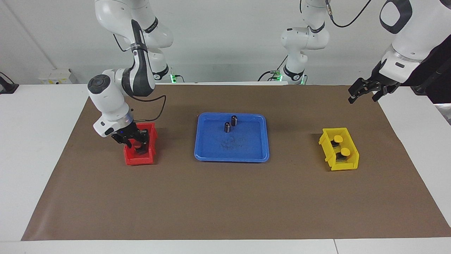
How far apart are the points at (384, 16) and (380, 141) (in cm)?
67.1
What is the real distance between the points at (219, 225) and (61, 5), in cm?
171.4
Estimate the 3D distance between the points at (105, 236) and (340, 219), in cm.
87.5
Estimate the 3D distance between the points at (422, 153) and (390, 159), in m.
0.169
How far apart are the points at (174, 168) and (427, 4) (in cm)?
93.1
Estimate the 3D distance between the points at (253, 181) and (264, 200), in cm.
8.9
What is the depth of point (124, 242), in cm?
77.2
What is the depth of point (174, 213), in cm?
83.5
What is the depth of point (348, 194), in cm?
88.2
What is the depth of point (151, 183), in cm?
90.0
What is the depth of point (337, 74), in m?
2.040
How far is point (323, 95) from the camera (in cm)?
120.7
